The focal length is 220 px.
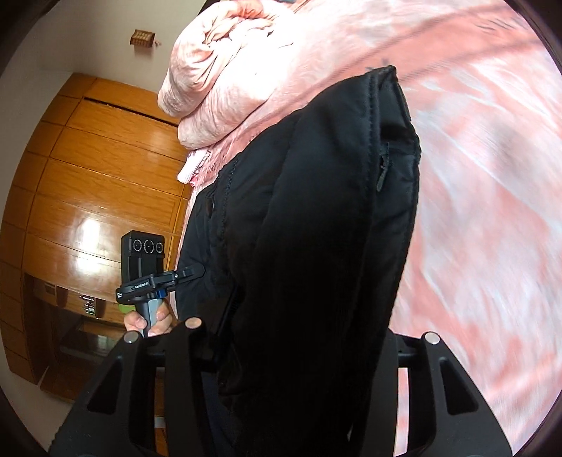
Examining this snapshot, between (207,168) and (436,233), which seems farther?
(207,168)

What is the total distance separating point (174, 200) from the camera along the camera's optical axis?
2.013 metres

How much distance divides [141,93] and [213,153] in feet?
6.805

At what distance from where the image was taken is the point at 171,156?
2.005m

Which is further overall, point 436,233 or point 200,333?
point 436,233

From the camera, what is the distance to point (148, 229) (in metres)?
1.828

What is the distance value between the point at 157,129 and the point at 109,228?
117.7cm

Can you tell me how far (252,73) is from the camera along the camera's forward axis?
1.640 ft

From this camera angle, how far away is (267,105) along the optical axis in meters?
0.532

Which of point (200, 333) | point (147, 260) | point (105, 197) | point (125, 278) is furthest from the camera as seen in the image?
point (105, 197)

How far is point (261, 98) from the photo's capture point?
0.528 meters

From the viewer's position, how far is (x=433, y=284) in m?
0.140

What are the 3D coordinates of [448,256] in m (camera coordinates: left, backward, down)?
(-0.134, -0.135, 0.021)

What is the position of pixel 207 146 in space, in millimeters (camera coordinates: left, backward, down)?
(342, -896, -384)

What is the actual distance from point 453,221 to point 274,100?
1.736ft

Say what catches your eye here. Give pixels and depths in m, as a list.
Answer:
- bunched pink quilt (225, 81): 0.516 m

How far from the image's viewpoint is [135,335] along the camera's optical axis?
0.060 metres

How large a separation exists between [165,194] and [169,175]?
0.209 m
